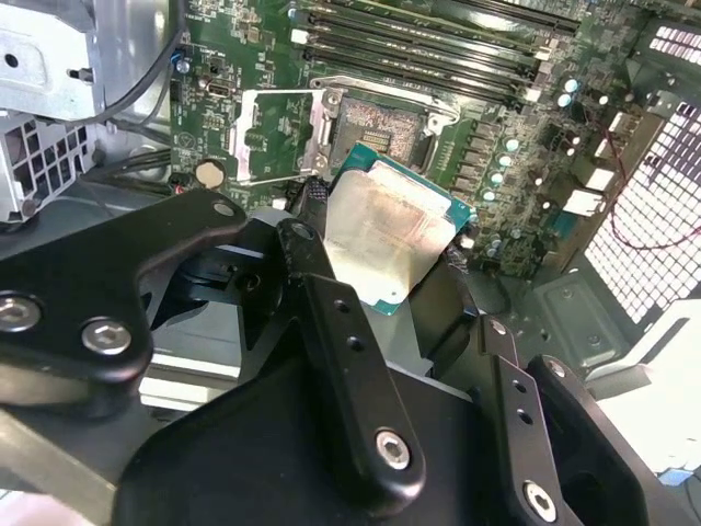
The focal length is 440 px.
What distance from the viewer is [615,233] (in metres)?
0.281

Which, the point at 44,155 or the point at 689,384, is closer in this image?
the point at 689,384

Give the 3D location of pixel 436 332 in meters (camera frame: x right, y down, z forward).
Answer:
(0.027, 0.022, 0.132)

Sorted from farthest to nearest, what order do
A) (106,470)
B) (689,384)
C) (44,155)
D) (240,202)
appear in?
(240,202), (44,155), (689,384), (106,470)

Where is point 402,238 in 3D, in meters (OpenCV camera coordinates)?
(0.018, -0.007, 0.143)

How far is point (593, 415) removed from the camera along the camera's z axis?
9.7cm

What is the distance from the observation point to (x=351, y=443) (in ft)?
0.198

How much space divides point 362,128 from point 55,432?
0.273 m

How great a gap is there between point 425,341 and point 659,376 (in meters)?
0.183

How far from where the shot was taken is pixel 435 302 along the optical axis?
13.9 centimetres

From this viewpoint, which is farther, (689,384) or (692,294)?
(689,384)

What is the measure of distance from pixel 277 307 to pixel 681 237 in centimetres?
24.1

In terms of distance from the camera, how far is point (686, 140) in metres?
0.243

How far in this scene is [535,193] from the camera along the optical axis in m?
0.326

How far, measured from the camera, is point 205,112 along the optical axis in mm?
297

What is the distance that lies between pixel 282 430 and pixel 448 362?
65mm

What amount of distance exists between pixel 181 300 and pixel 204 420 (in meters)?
0.043

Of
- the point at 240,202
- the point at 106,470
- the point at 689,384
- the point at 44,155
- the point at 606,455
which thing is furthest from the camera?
the point at 240,202

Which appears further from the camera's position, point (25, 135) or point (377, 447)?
point (25, 135)

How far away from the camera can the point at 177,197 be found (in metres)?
0.098

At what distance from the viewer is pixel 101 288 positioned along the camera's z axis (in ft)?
0.221

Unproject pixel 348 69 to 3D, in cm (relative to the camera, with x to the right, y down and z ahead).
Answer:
(0.0, -12.3, 27.8)

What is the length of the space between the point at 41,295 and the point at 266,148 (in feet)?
0.869
